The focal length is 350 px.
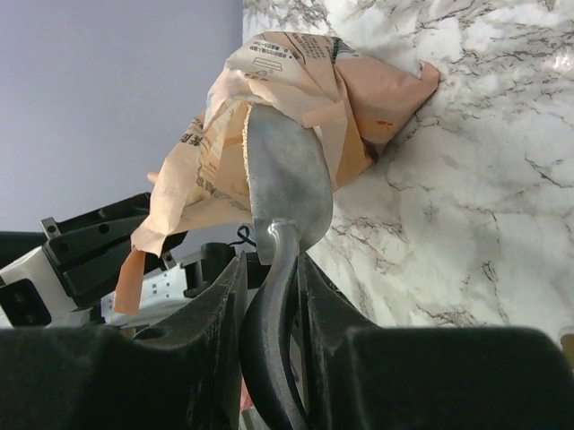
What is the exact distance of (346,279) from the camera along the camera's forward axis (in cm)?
39.9

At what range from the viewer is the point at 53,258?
0.887 ft

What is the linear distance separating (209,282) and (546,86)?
0.47m

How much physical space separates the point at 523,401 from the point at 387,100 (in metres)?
0.26

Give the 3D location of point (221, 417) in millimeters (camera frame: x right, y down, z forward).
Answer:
(-16, 48, 83)

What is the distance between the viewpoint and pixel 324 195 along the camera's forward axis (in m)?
0.17

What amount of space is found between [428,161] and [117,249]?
0.850ft

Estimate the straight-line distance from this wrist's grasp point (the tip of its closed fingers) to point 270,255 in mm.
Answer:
9

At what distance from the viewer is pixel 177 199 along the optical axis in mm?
231

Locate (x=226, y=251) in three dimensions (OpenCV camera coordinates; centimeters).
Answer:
(-10.0, 5.5, 56.2)

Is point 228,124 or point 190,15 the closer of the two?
point 228,124

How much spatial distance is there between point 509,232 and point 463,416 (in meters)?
0.21

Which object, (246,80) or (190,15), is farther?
(190,15)

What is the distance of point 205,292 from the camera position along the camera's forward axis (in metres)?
0.10

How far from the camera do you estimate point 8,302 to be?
0.25 m

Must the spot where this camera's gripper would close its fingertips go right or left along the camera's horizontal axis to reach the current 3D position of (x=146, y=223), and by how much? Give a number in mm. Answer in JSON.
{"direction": "left", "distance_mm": 94}

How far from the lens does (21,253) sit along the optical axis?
1.054 ft

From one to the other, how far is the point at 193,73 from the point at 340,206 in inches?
19.34

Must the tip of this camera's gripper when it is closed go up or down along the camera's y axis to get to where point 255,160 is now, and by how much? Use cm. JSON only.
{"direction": "up", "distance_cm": 4.6}

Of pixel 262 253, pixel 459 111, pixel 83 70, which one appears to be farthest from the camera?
pixel 83 70

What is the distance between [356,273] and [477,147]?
192mm

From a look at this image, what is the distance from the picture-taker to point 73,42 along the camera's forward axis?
62.4cm

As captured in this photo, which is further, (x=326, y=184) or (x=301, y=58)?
(x=301, y=58)

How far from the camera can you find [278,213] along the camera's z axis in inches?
6.36

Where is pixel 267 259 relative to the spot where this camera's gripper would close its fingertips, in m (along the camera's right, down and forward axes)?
(-0.004, -0.001, 0.008)

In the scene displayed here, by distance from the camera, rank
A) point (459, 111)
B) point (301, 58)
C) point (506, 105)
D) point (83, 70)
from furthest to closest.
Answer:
point (83, 70)
point (301, 58)
point (459, 111)
point (506, 105)

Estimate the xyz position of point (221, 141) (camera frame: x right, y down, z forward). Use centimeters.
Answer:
(-4.8, -5.3, 24.5)
